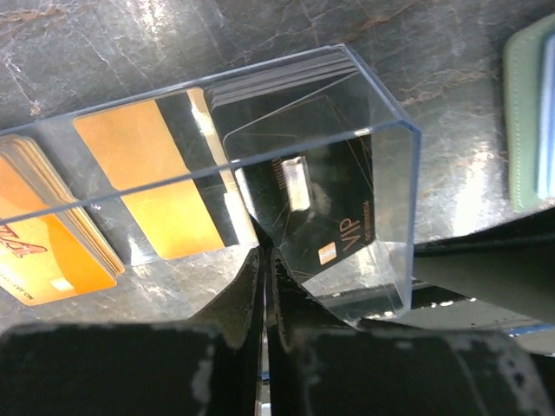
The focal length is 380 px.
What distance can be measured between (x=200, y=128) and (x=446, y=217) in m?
0.149

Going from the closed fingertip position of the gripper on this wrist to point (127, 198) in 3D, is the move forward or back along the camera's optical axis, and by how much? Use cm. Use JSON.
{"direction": "forward", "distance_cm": 2.7}

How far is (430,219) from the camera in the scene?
211mm

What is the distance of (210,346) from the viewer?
0.034 metres

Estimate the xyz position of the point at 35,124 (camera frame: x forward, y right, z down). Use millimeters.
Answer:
(145, -95, -33)

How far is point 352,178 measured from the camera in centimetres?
14.2

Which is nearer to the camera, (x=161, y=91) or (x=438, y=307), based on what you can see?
(x=161, y=91)

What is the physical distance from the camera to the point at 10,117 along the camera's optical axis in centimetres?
14.6

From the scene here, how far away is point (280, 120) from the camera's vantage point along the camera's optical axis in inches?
4.98

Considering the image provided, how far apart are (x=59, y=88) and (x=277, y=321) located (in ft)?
0.410

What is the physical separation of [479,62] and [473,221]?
9.7cm

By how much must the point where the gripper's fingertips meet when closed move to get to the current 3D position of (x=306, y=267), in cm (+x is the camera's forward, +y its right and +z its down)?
(1.9, 1.7, 0.7)

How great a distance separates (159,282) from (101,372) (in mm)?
202

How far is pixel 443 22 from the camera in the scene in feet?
0.458

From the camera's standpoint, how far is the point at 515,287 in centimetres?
12.7

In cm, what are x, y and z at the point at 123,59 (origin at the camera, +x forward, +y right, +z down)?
(13.6, -5.6, -5.4)

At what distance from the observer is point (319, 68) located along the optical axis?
13.4 cm

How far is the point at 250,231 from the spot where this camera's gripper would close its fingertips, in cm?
5.4

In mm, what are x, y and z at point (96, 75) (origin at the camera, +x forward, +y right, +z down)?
(139, -68, -49)

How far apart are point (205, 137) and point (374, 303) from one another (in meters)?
0.186

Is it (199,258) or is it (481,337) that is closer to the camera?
(481,337)

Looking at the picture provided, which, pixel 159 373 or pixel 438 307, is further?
pixel 438 307

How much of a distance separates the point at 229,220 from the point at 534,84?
147 mm

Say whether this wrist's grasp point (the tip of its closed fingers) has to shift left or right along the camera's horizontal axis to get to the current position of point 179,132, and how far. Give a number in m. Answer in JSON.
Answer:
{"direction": "left", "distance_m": 0.031}

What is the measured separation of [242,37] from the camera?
136mm

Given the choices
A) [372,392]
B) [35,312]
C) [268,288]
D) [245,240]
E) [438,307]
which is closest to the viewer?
[372,392]

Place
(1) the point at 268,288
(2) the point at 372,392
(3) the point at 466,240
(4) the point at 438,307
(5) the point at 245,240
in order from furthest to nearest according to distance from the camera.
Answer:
1. (4) the point at 438,307
2. (5) the point at 245,240
3. (3) the point at 466,240
4. (1) the point at 268,288
5. (2) the point at 372,392
